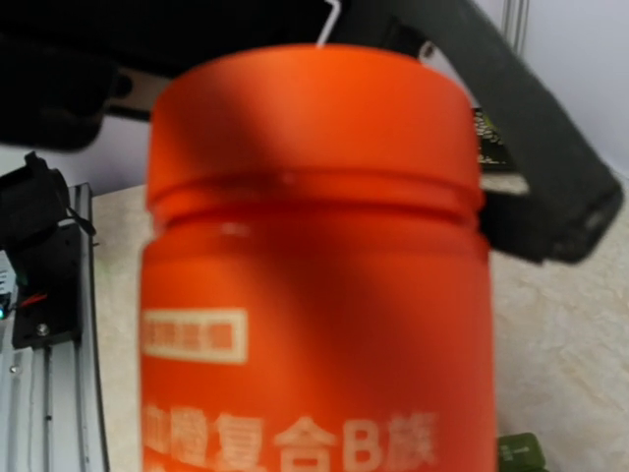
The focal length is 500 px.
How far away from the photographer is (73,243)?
0.561 metres

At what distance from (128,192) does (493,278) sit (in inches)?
19.13

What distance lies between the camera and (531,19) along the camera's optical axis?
0.783 metres

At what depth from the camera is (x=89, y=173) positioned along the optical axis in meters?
0.690

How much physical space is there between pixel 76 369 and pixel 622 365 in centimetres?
48.5

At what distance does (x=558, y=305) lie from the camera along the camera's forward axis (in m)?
0.454

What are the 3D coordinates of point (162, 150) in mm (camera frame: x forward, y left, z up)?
(62, 19, 11)

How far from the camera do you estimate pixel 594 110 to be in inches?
27.88

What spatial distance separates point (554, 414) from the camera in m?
0.359

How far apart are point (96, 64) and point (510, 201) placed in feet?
0.255

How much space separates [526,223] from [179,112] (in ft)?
0.195

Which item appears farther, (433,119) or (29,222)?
(29,222)

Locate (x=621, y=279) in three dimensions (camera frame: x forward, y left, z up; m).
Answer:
(0.477, -0.329, -0.046)

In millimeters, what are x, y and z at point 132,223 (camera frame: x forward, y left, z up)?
(607, 222, 16)

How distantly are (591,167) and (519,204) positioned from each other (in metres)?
0.014

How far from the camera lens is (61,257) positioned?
1.631ft

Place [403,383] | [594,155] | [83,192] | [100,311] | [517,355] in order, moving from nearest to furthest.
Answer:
[403,383] → [594,155] → [517,355] → [100,311] → [83,192]

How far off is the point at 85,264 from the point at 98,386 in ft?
0.597

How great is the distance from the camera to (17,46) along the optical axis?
73 mm

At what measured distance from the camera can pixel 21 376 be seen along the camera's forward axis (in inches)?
16.10

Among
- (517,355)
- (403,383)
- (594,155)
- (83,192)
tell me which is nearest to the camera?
(403,383)

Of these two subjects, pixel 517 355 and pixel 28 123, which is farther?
pixel 517 355

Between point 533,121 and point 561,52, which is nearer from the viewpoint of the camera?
point 533,121
